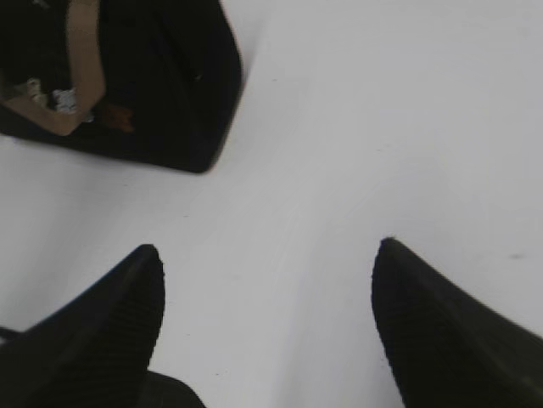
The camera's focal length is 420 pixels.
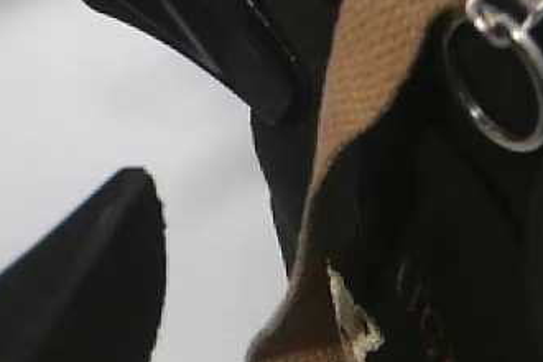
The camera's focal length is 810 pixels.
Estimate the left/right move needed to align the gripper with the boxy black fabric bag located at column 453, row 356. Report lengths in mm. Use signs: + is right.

+21

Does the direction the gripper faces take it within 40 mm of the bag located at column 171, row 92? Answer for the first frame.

no

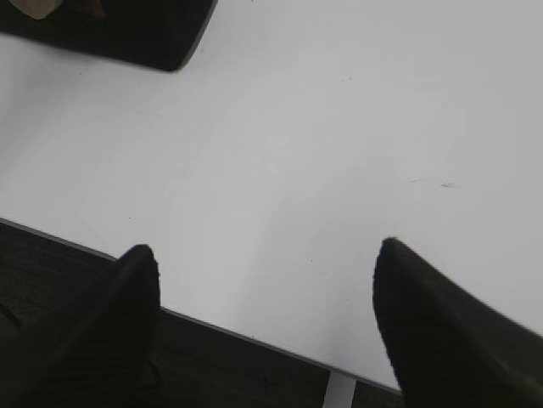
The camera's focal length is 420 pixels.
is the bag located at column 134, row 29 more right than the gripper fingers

no

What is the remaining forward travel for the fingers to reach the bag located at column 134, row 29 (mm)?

324

